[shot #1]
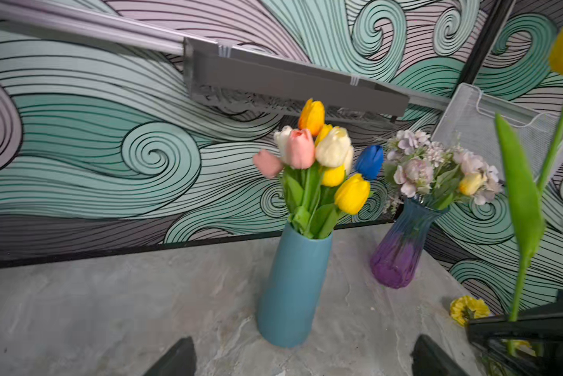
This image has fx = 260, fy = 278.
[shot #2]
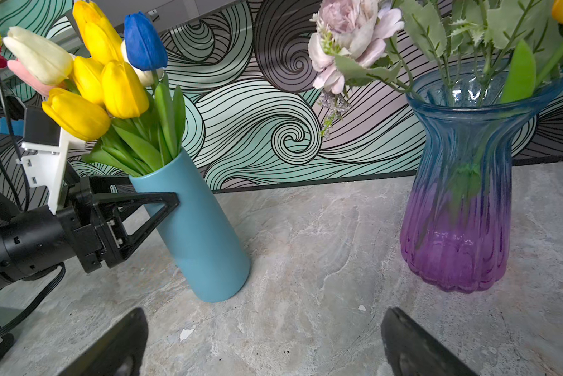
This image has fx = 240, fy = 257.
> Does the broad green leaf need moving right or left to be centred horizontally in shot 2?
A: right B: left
B
